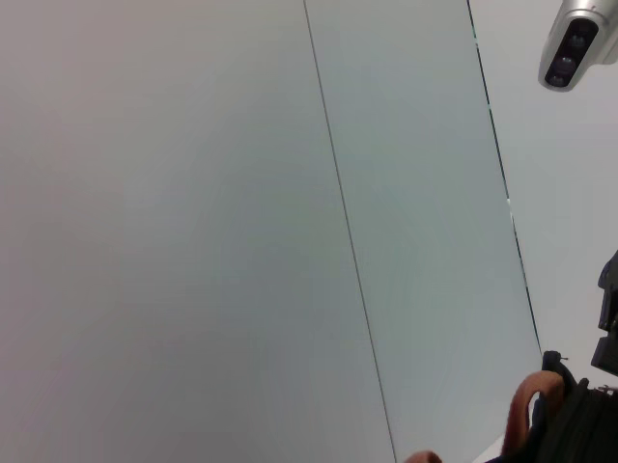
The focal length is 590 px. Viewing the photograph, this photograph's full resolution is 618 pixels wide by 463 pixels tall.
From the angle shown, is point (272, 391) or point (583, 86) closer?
point (272, 391)

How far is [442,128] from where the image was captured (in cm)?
75.8

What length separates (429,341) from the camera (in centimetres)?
66.9

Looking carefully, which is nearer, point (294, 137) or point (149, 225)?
point (149, 225)

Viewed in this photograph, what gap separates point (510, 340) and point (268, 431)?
46.0 centimetres

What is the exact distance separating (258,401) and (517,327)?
0.50 m

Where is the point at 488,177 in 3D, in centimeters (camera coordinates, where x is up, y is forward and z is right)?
(8.1, 83.5, 26.2)

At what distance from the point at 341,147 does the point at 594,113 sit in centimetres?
40.9

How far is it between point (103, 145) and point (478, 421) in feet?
1.82

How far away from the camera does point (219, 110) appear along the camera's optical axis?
0.48m

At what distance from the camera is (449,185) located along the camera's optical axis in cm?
75.2

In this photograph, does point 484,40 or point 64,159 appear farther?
point 484,40

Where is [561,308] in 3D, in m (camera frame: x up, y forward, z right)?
(-0.107, 0.852, 0.372)

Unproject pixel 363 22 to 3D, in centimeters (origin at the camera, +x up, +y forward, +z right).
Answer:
(23.6, 65.9, 6.8)

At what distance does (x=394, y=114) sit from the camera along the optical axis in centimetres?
68.0

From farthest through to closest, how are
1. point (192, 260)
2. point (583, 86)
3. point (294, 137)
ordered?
1. point (583, 86)
2. point (294, 137)
3. point (192, 260)

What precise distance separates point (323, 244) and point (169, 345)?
0.19m

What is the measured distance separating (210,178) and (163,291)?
0.10 m

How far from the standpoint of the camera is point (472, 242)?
777mm

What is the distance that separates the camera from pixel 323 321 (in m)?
0.54

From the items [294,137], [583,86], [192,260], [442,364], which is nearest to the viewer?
[192,260]

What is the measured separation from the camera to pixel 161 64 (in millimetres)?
450

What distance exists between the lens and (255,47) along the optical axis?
52.6 centimetres
